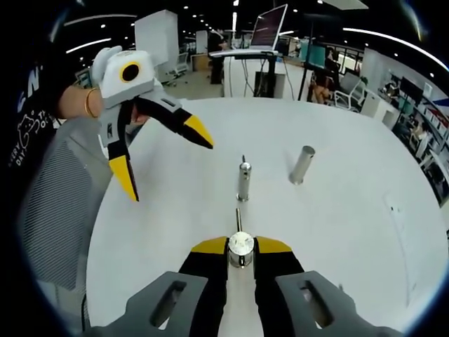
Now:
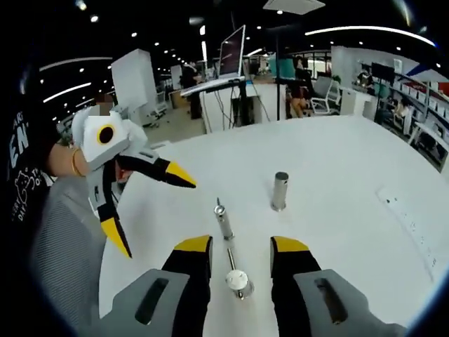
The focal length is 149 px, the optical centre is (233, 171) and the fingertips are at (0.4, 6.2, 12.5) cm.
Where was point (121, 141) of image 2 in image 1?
[145, 82]
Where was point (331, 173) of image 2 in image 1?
[348, 164]
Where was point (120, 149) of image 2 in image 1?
[141, 91]
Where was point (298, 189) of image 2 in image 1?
[315, 170]
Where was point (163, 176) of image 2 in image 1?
[180, 128]
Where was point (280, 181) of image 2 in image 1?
[306, 155]
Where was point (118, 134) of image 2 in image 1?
[144, 73]
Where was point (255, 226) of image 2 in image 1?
[271, 194]
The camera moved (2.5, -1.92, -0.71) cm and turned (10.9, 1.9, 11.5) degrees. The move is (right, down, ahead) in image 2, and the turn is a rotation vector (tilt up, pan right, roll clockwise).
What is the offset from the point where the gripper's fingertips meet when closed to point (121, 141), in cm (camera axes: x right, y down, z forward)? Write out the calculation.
In image 1: (145, 82)
Lens distortion: too large to triangulate
Depth: about 16.2 cm
Right of the camera: about -15.9 cm
Down from the camera: about -4.2 cm
From the fingertips = (right, down, depth) - fingertips = (-15.9, -4.2, 16.2) - (0.4, 6.2, 12.5) = (-16.3, -10.4, 3.7) cm
Is that point where the fingertips would close? no
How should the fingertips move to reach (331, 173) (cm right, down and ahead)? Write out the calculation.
In image 1: (348, 164)
Lens distortion: too large to triangulate
Depth: about 28.1 cm
Right of the camera: about 21.7 cm
Down from the camera: about 0.3 cm
From the fingertips = (right, down, depth) - fingertips = (21.7, 0.3, 28.1) - (0.4, 6.2, 12.5) = (21.3, -5.9, 15.6) cm
Is that point where the fingertips would close? no
